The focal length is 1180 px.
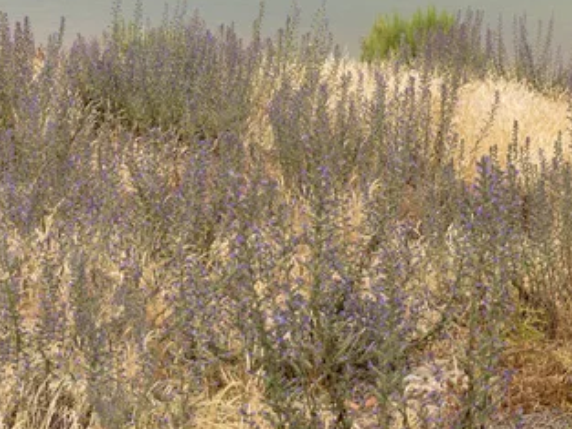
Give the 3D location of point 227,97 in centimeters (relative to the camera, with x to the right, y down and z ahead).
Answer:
(-31, -62, 620)

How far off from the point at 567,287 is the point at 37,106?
8.84 ft

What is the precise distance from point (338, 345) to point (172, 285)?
1.13 meters

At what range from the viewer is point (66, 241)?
4.14 meters

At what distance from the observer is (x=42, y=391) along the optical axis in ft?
11.5

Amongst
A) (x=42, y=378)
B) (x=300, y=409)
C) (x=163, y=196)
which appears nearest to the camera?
(x=300, y=409)

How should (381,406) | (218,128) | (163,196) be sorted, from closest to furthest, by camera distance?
(381,406), (163,196), (218,128)

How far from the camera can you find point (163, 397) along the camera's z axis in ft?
11.5

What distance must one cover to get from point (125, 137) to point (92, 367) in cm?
316

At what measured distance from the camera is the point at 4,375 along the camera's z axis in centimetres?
358

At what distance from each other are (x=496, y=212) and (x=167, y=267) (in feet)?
5.36

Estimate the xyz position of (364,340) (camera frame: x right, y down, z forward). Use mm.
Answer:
(229, 367, 3473)

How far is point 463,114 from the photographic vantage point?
7271 mm

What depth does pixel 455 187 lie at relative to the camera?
460 centimetres

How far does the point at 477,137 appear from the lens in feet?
21.3

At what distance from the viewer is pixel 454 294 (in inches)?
139

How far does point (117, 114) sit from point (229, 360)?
3.17 metres

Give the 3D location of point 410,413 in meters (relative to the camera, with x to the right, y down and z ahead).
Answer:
(0.37, 0.59, 3.54)

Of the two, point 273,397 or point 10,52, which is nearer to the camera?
point 273,397

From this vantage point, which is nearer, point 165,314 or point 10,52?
point 165,314

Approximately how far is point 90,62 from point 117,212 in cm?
265

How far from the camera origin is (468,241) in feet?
11.4
